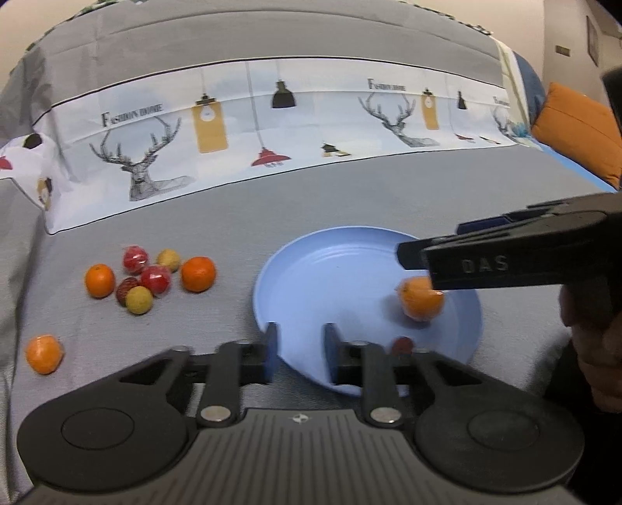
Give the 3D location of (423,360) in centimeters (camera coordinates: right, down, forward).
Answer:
(3.9, 3.2, 8.5)

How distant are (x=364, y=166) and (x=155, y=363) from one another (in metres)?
0.509

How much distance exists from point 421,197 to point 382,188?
0.064 metres

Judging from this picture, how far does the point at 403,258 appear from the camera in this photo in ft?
0.631

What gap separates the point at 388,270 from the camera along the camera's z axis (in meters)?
0.287

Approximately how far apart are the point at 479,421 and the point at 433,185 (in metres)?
0.484

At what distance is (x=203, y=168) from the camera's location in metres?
0.502

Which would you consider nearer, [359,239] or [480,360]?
[480,360]

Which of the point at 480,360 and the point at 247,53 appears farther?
the point at 247,53

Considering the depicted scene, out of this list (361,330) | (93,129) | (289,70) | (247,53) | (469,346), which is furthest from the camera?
(289,70)

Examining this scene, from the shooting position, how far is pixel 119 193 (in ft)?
1.455

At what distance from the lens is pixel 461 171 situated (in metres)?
0.523

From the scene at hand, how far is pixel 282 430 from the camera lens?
2.27 inches

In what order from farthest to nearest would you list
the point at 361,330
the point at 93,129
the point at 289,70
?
the point at 289,70 > the point at 93,129 > the point at 361,330

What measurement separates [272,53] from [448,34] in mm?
606

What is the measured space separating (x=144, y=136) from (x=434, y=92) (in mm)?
771

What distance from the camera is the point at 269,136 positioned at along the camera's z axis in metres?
0.561

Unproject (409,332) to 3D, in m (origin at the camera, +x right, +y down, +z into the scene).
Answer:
(0.089, 0.060, 0.227)

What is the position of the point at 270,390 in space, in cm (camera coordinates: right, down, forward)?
(-2.3, 9.2, 19.3)

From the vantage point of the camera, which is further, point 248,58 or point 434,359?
point 248,58

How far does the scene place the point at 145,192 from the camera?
44.8 cm

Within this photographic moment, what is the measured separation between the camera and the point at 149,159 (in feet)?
1.563

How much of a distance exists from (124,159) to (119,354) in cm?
42.2
